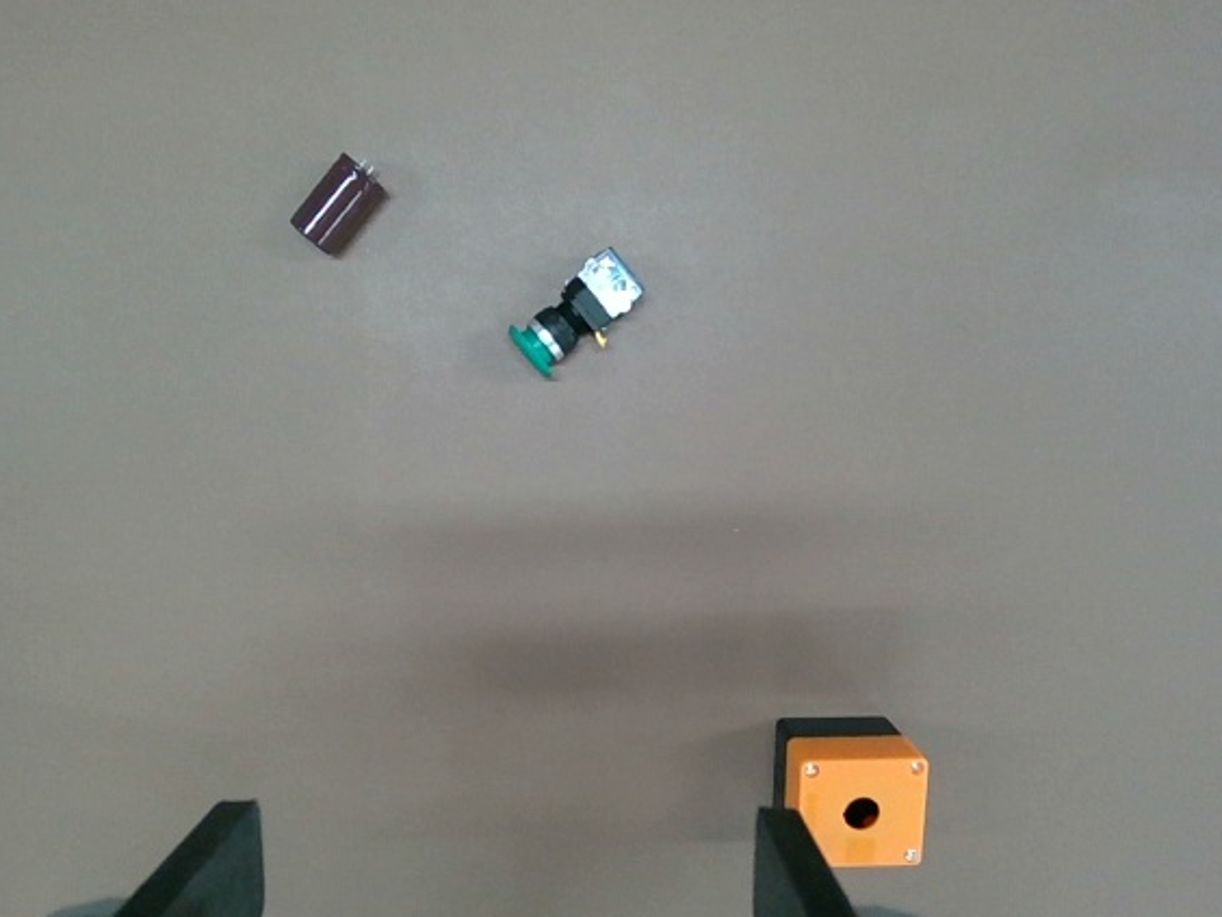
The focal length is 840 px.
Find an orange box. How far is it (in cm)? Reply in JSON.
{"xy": [856, 796], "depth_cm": 50.5}
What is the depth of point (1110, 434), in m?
0.528
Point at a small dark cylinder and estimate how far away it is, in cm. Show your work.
Position in the image: (339, 202)
Endpoints: (312, 241), (369, 168)
Span in pixels = sqrt((369 - 312)**2 + (241 - 168)**2) = 93 px
Physical span ~ 5.3 cm
Distance = focal length * physical span / span in pixels = 840 * 5.3 / 93 = 47.9 cm
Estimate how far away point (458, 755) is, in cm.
56.6
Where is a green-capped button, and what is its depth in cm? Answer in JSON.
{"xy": [579, 313], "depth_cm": 49.0}
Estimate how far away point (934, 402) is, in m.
0.524
